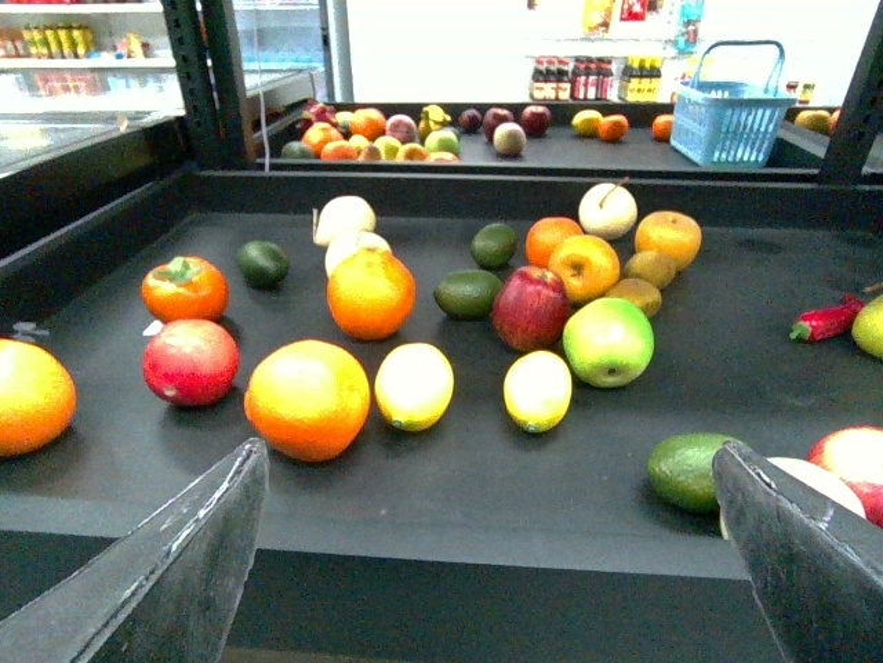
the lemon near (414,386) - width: 7cm
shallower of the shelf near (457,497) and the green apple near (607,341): the shelf
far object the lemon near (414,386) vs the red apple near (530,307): the red apple
